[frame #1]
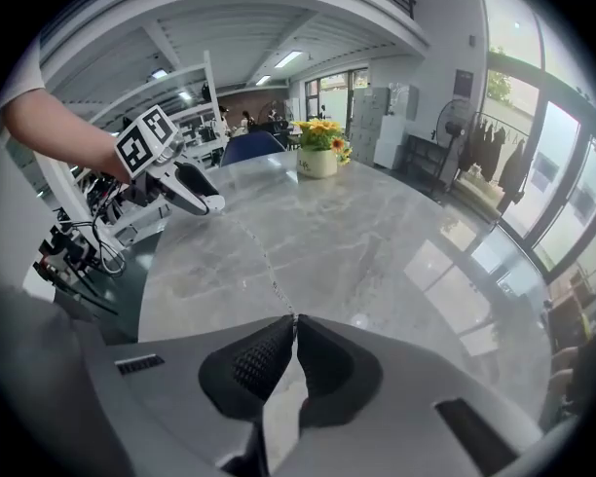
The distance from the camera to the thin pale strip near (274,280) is 0.19 meters.
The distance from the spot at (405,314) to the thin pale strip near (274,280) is 0.18 meters.
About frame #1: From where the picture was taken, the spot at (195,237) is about 0.27 meters away.
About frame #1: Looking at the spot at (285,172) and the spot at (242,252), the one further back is the spot at (285,172).
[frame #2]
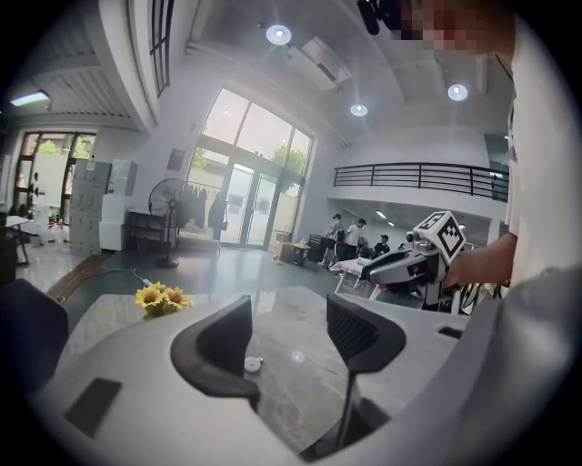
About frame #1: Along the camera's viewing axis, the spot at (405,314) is 0.15 meters out.
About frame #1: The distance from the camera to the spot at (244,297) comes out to 0.18 meters.
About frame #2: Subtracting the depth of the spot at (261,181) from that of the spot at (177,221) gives -1.55 meters.
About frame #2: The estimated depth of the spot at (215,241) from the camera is 3.36 meters.
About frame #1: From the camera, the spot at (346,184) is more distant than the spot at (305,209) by 0.08 meters.
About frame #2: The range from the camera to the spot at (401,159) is 3.46 meters.
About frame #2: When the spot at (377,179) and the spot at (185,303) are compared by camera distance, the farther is the spot at (377,179).
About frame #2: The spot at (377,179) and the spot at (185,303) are 5.46 meters apart.
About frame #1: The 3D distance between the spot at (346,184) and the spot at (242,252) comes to 0.32 meters.
